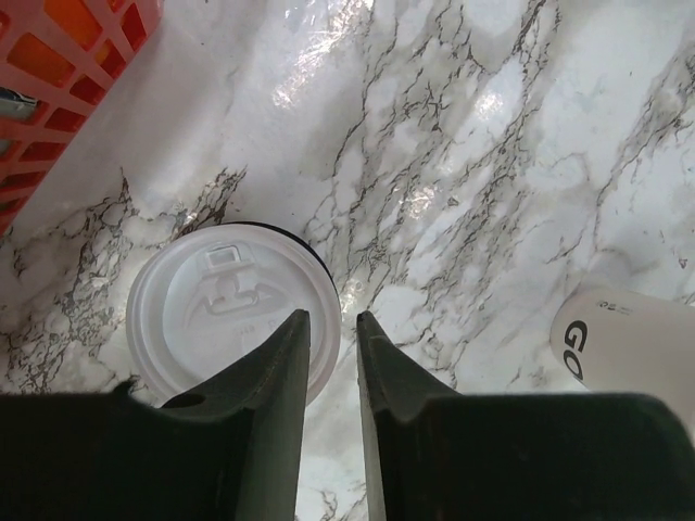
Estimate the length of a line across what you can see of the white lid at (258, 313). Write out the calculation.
Physical span: about 9.3 cm
Endpoints: (127, 310), (340, 315)
Span in pixels = sqrt((340 - 127)^2 + (315 - 310)^2) = 213 px
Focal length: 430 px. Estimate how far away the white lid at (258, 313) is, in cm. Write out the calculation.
Distance = focal length * physical span / span in pixels = 430 * 9.3 / 213 = 18.8 cm
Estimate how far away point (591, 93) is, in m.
0.250
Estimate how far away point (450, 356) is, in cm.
27.1
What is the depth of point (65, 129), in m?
0.167
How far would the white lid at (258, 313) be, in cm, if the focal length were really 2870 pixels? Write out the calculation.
Distance = focal length * physical span / span in pixels = 2870 * 9.3 / 213 = 125.3 cm
